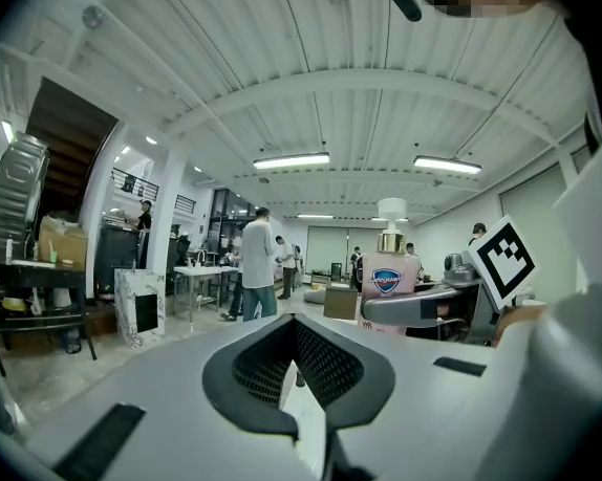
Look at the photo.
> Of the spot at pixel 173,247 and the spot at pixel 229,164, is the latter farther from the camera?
Yes.
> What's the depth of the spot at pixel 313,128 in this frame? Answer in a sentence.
The camera's distance to the spot at pixel 313,128 comes out to 1.90 metres.
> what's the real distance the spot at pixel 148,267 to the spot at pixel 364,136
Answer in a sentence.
The 3D distance between the spot at pixel 148,267 and the spot at pixel 364,136 comes to 3.59 metres.
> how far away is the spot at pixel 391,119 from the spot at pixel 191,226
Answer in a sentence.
Going straight from the spot at pixel 191,226 to the spot at pixel 391,119 covers 7.88 metres.
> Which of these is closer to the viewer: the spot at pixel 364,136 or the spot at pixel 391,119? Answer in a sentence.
In the comparison between the spot at pixel 364,136 and the spot at pixel 391,119, the closer to the camera is the spot at pixel 391,119.
